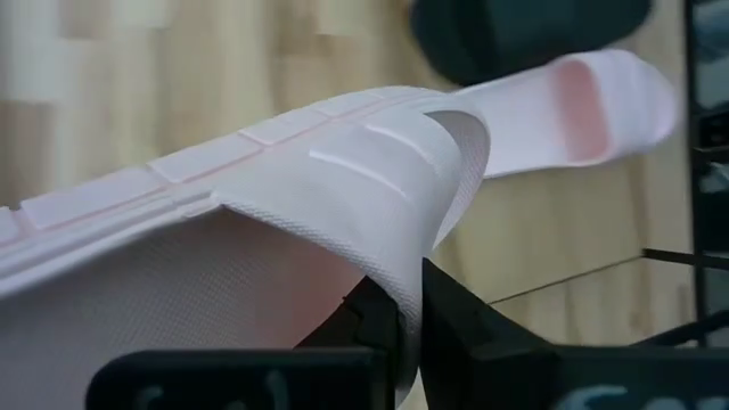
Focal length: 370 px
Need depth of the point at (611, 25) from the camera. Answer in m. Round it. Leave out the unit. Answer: 0.45
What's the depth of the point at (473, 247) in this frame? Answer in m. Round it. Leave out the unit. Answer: 0.40
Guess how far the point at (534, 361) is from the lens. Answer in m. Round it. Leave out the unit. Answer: 0.04
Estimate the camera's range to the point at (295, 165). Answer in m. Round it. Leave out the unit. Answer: 0.09
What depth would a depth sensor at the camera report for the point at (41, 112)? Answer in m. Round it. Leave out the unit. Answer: 0.34
